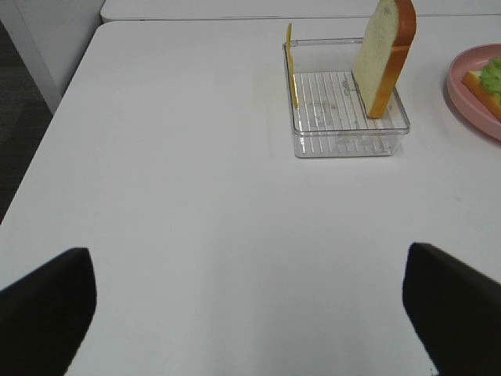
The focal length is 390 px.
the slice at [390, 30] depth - 17.7 inches
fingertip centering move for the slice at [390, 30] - right 6.6 inches, up 2.5 inches
